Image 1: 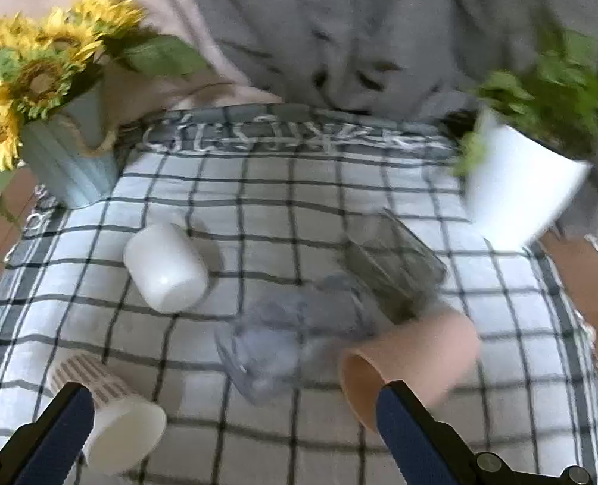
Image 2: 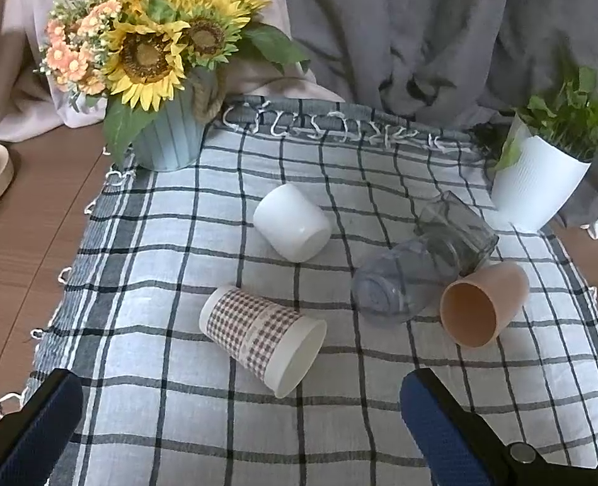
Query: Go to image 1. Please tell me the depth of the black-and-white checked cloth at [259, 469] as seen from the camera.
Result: 24.2 centimeters.
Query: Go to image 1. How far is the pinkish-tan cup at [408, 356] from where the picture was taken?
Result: 24.2 centimeters.
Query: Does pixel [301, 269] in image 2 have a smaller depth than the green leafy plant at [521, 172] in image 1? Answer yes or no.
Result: No.
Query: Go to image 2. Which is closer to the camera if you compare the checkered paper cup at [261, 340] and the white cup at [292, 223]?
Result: The checkered paper cup.
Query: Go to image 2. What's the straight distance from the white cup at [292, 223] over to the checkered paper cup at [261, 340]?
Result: 14.2 centimeters.
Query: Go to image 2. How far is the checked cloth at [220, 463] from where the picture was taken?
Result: 26.7 centimeters.
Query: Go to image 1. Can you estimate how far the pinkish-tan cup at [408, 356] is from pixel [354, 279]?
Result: 13.2 centimeters.
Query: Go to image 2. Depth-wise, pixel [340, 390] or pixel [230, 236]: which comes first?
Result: Pixel [340, 390].
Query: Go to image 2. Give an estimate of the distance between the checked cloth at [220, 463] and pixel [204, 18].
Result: 41.4 centimeters.
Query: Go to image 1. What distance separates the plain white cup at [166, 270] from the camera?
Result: 29.8 centimeters.
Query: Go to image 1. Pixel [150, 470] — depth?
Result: 23.1 centimeters.
